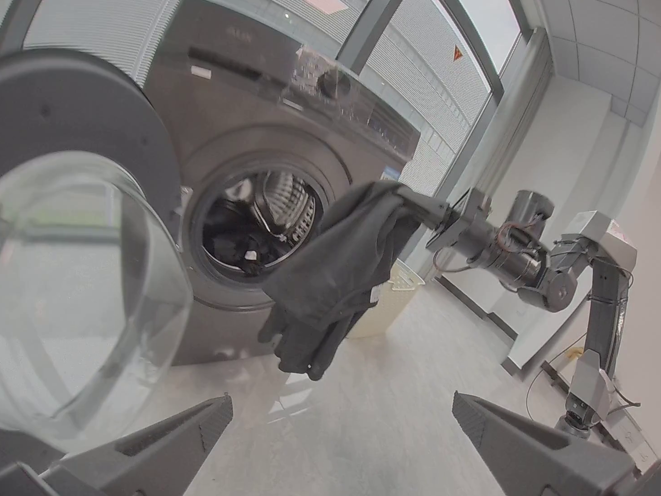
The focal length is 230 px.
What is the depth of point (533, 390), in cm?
149.2
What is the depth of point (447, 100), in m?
1.425
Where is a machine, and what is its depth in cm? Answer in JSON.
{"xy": [273, 130], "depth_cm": 36.7}
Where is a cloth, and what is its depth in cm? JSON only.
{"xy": [321, 289], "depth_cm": 28.5}
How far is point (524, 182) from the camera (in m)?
1.950
